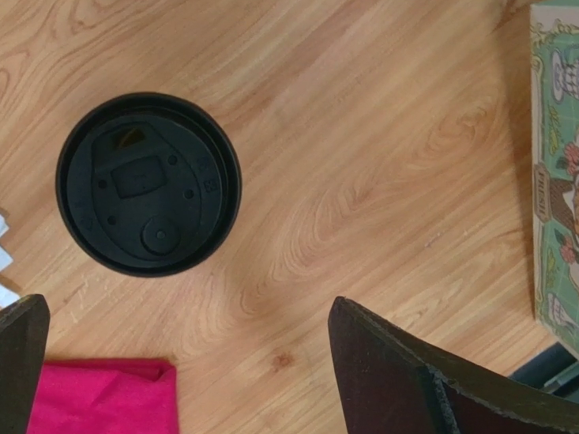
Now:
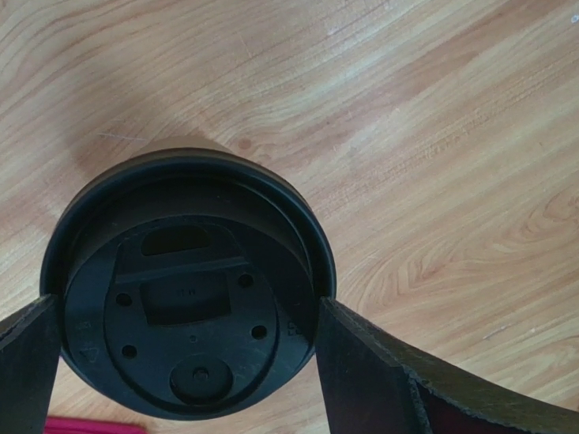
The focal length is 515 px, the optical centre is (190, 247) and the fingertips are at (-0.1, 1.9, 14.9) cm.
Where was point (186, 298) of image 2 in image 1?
[138, 179]
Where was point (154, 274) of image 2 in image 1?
[117, 163]
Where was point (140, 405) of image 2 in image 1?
[127, 260]
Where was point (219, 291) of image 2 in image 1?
[159, 171]
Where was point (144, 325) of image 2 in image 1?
[117, 199]
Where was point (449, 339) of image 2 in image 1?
[396, 250]
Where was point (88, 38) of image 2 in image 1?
[82, 66]
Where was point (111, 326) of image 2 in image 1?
[98, 203]
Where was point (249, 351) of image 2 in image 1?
[185, 209]
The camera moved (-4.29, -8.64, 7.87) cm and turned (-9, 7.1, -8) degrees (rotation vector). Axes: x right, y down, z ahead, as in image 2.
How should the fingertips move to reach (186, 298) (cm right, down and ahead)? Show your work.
In image 1: (138, 179)
Lens distortion: small
Corrected for the turn = (138, 179) rotated by (9, -7.1, 8) degrees = (86, 80)
Disparity in y = 80 - 298 = -218 px
Pixels from centre = 80 - 247 = -167 px
Depth = (focal length · move down - pixels from centre · move ahead) / disparity = (515 · (-8.64) - (-167) · 7.87) / (-218) = (-4449.6 - (-1314.29)) / (-218) = -3135.31 / (-218) = 14.4 cm
Right of the camera = (x - centre x) · depth / focal length = (186 - 190) · 14.4 / 515 = -0.1 cm
Down from the camera = (y - centre y) · depth / focal length = (298 - 247) · 14.4 / 515 = 1.4 cm
Offset = (right, down, depth) - fingertips = (-0.1, 1.4, 14.4) - (-0.1, 1.9, 14.9) = (0.0, -0.5, -0.5) cm
Between the fingers? yes
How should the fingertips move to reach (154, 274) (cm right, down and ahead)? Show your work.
In image 1: (117, 163)
Lens distortion: small
Corrected for the turn = (117, 163) rotated by (9, -7.1, 8) degrees = (65, 59)
Disparity in y = 59 - 274 = -215 px
Pixels from centre = 59 - 247 = -188 px
Depth = (focal length · move down - pixels from centre · move ahead) / disparity = (515 · (-8.64) - (-188) · 7.87) / (-215) = (-4449.6 - (-1479.56)) / (-215) = -2970.04 / (-215) = 13.8 cm
Right of the camera = (x - centre x) · depth / focal length = (154 - 190) · 13.8 / 515 = -1.0 cm
Down from the camera = (y - centre y) · depth / focal length = (274 - 247) · 13.8 / 515 = 0.7 cm
Offset = (right, down, depth) - fingertips = (-1.0, 0.7, 13.8) - (-0.1, 1.9, 14.9) = (-0.9, -1.2, -1.1) cm
Between the fingers? maybe
